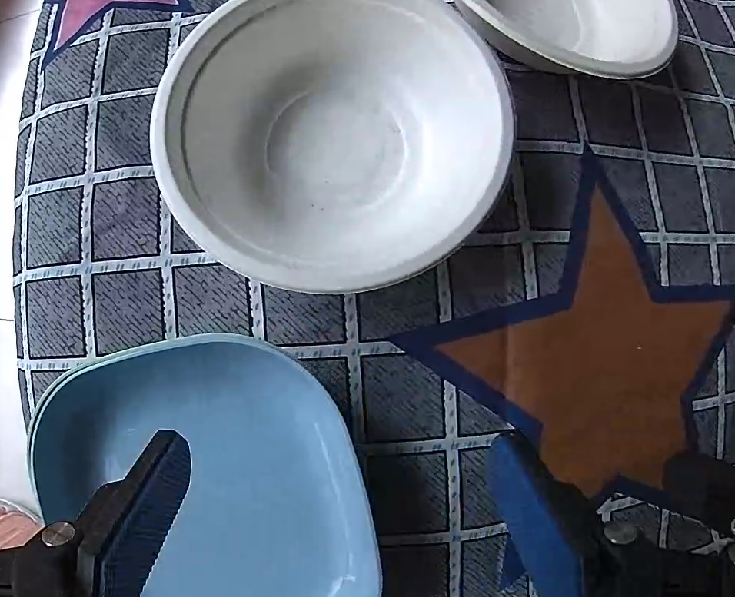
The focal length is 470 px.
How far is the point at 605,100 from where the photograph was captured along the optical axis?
0.778 ft

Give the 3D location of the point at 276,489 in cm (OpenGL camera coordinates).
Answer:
(-4.4, -9.3, -21.4)

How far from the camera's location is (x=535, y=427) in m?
0.225

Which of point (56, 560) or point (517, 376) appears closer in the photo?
point (56, 560)

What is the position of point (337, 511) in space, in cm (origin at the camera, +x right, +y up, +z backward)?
(-1.4, -10.2, -21.1)

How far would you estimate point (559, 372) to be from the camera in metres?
0.227

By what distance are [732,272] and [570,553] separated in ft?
0.862

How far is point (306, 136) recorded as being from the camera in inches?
8.86

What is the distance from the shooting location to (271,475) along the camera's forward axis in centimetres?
21.4

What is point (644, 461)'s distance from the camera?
226 mm

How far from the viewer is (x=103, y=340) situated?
21.8 cm

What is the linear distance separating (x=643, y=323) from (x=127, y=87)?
319 mm

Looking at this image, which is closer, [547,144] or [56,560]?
[56,560]

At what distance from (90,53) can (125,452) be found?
23.8 cm

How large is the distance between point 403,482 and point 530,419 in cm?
7.2

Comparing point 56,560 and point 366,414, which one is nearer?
point 56,560

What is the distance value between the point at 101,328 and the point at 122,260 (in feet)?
0.124

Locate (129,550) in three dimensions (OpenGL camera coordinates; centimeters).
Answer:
(-4.5, -4.8, -7.3)

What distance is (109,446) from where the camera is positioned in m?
0.207

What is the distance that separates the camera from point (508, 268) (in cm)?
23.0

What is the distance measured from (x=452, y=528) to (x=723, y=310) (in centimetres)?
21.0
